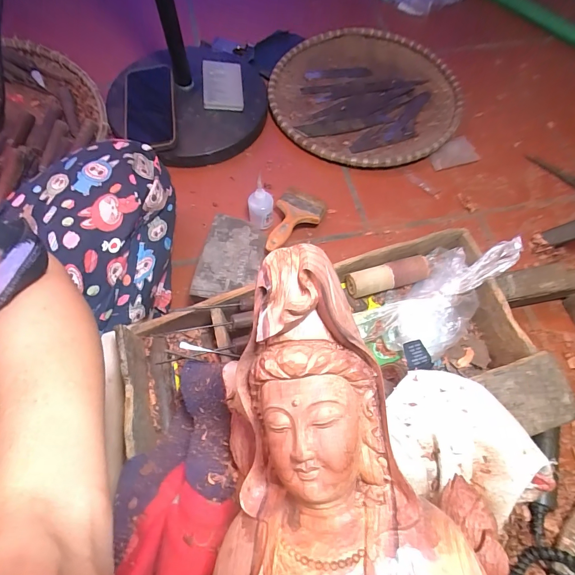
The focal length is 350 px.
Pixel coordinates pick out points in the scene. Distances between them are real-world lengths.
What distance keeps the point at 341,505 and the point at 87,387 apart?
163 mm

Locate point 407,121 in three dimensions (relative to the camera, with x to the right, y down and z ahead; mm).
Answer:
(210, -290, 616)

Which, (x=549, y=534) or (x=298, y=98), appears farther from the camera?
(x=298, y=98)

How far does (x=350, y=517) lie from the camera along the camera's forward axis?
168 mm

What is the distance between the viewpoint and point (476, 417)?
0.944ft

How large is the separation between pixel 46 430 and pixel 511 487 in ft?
1.051

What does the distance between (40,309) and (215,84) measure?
1.544 ft

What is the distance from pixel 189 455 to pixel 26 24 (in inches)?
40.26

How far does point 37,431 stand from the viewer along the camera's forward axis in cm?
18.1

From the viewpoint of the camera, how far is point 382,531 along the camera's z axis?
0.529 feet

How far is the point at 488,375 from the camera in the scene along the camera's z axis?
0.323 m

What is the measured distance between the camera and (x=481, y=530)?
0.632 feet

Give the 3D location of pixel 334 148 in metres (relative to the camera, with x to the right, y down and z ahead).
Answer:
(0.079, -0.233, 0.592)

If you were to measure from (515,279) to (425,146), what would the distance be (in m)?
0.263

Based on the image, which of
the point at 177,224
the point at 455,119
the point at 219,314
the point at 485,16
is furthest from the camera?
the point at 485,16

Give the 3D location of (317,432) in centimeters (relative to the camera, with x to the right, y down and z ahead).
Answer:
(1.4, 6.7, 16.3)

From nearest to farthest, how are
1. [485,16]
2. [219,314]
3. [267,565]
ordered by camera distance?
[267,565]
[219,314]
[485,16]

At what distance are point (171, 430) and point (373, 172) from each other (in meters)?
0.477

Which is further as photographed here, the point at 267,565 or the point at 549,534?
the point at 549,534

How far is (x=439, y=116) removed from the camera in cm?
61.4

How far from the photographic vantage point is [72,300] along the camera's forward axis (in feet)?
0.871

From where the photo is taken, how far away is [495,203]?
0.561 meters

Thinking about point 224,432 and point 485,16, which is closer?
point 224,432
